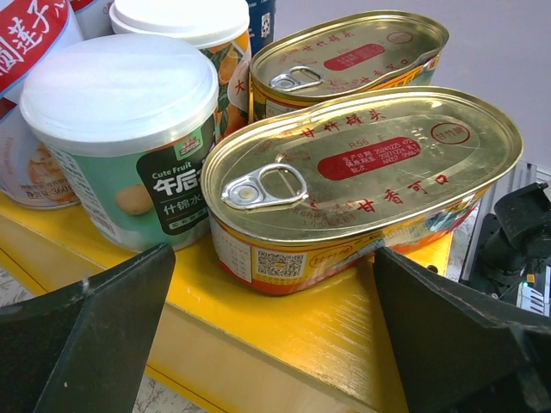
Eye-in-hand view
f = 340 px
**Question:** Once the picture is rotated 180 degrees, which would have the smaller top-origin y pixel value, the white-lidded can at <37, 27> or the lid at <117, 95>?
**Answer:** The lid

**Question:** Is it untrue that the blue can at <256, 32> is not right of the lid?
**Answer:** Yes

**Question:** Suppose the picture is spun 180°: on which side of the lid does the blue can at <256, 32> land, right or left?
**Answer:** Left

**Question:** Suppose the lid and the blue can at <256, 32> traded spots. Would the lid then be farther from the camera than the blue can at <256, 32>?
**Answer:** Yes

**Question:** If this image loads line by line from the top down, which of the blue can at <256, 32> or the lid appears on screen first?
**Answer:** The blue can

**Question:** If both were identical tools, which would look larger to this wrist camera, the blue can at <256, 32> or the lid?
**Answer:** The lid

